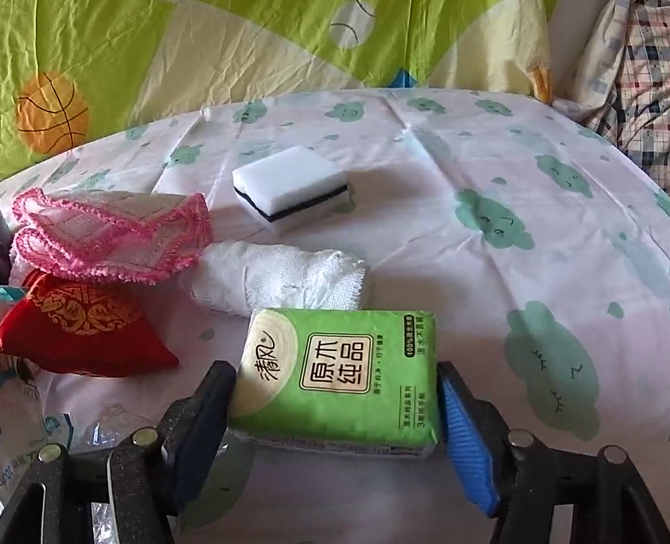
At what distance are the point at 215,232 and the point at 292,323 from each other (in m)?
0.122

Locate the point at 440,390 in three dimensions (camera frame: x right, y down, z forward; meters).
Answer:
(0.033, 0.037, 0.103)

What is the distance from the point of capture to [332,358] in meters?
0.110

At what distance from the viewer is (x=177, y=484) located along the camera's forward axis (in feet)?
0.206

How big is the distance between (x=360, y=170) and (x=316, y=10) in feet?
0.890

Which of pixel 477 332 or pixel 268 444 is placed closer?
pixel 268 444

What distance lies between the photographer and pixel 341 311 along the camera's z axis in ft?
0.407

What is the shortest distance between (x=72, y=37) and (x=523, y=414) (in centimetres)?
58.5

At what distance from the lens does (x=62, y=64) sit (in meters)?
0.309

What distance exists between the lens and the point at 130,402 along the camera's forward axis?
131 mm

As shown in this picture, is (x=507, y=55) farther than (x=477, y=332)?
Yes

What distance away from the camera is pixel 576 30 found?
349 mm

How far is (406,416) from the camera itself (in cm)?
9.5

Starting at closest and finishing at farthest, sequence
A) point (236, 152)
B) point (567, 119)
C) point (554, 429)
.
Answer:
point (554, 429) < point (236, 152) < point (567, 119)

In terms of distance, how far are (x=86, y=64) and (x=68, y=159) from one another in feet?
0.495

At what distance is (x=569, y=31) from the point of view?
1.141 feet

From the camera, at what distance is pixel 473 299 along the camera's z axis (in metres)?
0.160

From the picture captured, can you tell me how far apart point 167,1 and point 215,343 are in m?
0.423

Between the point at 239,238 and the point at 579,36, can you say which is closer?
the point at 239,238

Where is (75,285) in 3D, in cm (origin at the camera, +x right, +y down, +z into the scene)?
(-11.9, 0.6, 13.0)

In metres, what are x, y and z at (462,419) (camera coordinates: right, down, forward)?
(0.035, 0.040, 0.085)

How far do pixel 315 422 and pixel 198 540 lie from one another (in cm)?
6.6

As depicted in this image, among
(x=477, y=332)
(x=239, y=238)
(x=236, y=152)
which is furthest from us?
(x=236, y=152)
